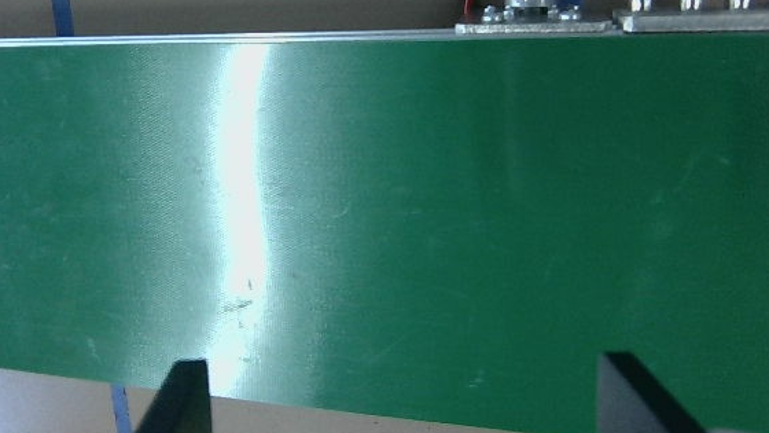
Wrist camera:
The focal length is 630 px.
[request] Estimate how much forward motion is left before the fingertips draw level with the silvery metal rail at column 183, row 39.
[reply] 8.1 cm.
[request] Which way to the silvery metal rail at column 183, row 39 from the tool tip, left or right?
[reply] Left.
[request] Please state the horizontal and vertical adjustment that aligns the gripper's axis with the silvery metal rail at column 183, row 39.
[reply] Left: 7.4 cm and up: 8.7 cm.
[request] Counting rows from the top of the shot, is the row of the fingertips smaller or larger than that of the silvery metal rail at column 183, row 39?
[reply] Larger.
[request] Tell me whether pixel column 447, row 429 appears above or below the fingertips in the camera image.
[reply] Below.
